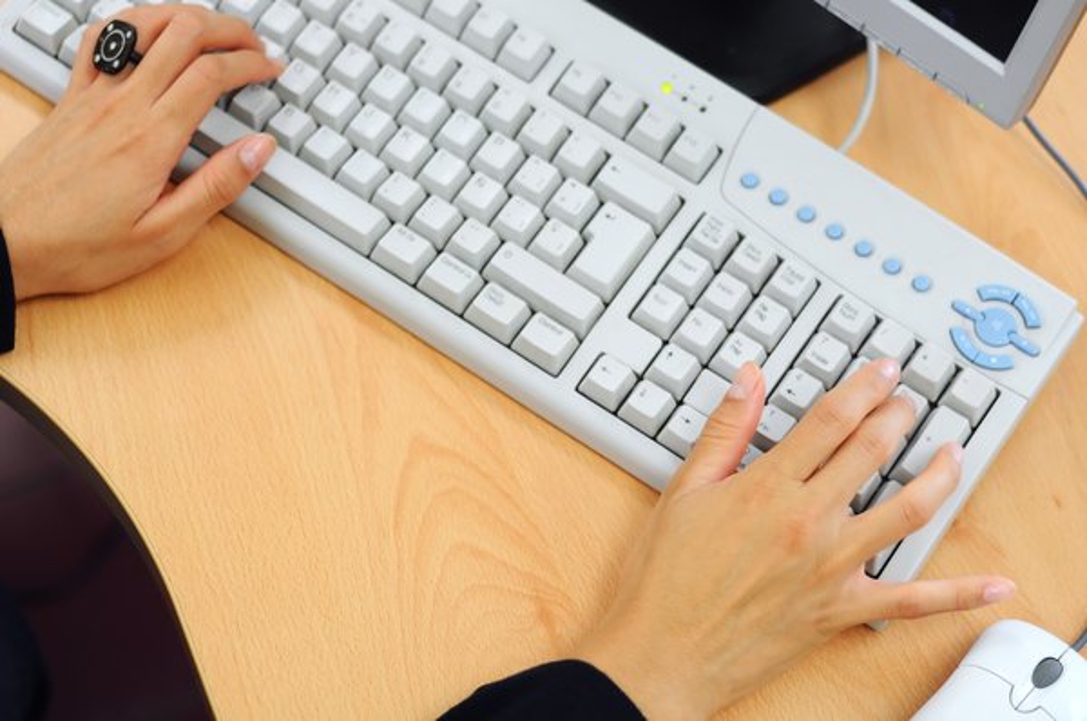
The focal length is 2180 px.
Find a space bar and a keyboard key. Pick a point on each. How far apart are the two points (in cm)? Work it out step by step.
Space bar: at (301, 189), depth ≈ 96.6 cm
Keyboard key: at (544, 288), depth ≈ 94.3 cm
Offset in the image plane ≈ 11.7 cm
Depth offset = 96.6 − 94.3 = 2.3 cm
Total distance = √(offset in the image plane² + depth offset²) = √(11.7² + 2.3²) = 11.9 cm
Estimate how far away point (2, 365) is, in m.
0.946
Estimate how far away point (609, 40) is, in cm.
100.3
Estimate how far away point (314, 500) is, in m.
0.925
